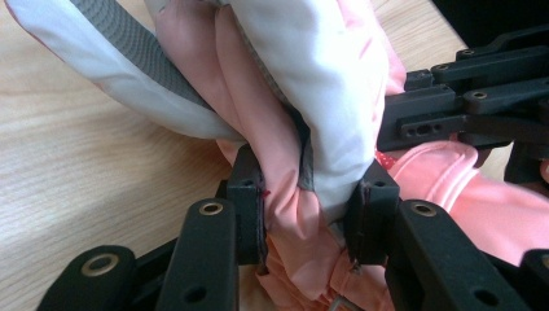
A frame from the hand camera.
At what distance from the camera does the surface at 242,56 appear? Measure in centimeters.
7.7
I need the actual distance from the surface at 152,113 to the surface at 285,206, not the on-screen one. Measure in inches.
1.9
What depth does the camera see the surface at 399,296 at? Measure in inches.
2.7
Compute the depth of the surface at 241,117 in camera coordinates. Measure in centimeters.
8.3
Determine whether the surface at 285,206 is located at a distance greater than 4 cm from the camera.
Yes.
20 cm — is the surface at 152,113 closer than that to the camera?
Yes.
